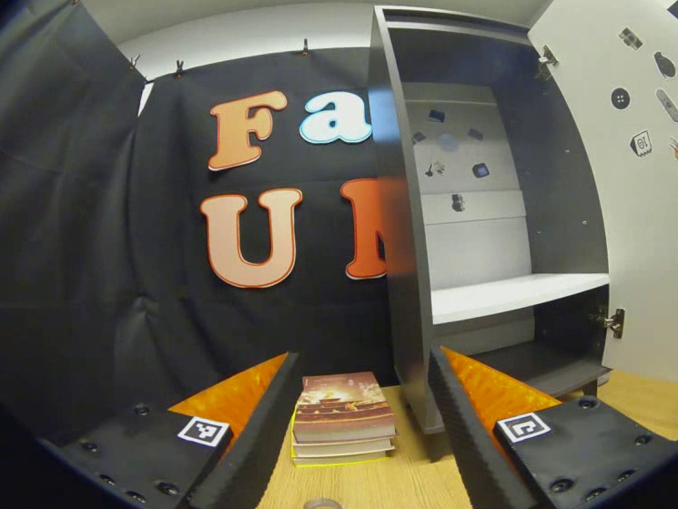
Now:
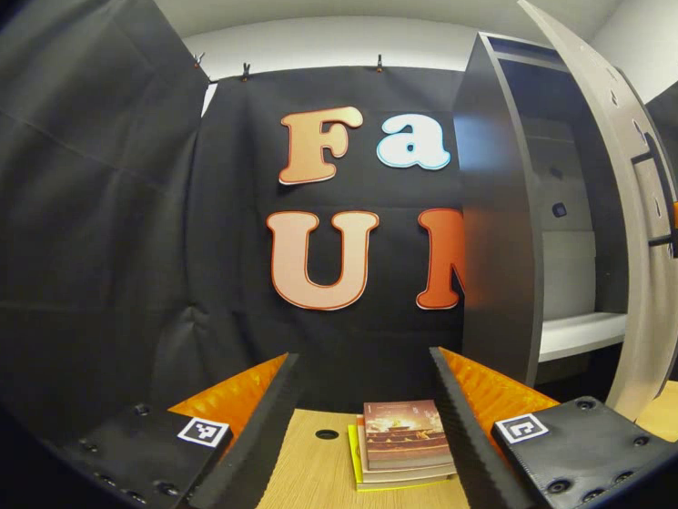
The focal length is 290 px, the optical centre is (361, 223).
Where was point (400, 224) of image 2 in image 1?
[323, 197]
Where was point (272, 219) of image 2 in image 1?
[205, 205]
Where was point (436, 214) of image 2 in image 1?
[357, 184]
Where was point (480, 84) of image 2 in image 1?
[376, 53]
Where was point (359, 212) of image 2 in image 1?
[283, 189]
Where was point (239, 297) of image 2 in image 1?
[184, 282]
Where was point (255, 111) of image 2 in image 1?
[187, 104]
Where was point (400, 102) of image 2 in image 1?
[324, 82]
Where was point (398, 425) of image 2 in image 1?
[329, 397]
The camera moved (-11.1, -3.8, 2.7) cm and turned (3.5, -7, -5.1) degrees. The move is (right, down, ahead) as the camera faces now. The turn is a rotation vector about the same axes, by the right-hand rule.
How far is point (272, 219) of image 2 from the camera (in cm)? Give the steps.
In image 1: (205, 205)
Lens distortion: too large to triangulate
Depth by eye ≈ 81.5 cm
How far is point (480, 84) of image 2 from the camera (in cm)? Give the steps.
In image 1: (376, 53)
Lens distortion: too large to triangulate
Depth by eye ≈ 48.4 cm
